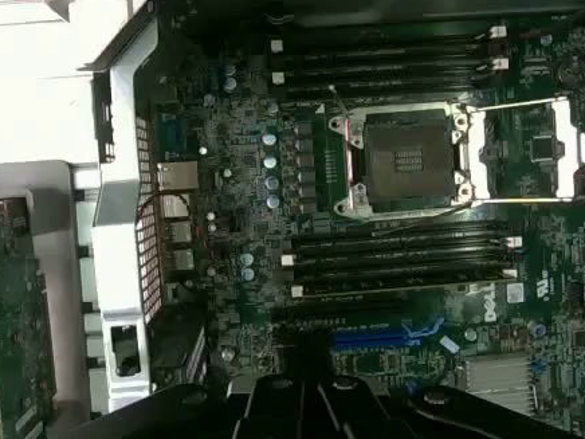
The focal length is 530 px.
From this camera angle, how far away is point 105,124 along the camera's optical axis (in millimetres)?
211

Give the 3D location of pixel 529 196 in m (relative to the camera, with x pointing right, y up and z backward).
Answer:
(0.159, 0.016, -0.359)

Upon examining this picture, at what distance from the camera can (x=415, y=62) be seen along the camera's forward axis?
0.346 meters

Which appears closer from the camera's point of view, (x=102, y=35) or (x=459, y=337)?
(x=102, y=35)

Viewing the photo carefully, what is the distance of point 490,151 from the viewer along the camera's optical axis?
354mm

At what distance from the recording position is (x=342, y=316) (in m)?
0.359

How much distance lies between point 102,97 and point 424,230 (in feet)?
0.748

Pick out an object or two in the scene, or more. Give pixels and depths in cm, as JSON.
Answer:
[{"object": "cpu socket", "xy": [407, 159], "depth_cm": 35.2}, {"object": "motherboard", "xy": [232, 169], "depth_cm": 34.7}]

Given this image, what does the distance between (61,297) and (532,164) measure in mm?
334

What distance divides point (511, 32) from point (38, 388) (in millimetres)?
379

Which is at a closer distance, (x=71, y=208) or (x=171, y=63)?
(x=171, y=63)

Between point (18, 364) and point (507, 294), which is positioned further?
point (507, 294)

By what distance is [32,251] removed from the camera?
0.328 meters

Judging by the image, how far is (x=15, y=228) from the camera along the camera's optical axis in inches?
12.17

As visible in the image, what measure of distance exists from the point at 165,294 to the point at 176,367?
0.259 ft

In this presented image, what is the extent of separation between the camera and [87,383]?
0.373 metres

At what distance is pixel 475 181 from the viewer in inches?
13.75

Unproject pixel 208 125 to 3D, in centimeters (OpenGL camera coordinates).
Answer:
(-5.5, 6.2, -34.4)
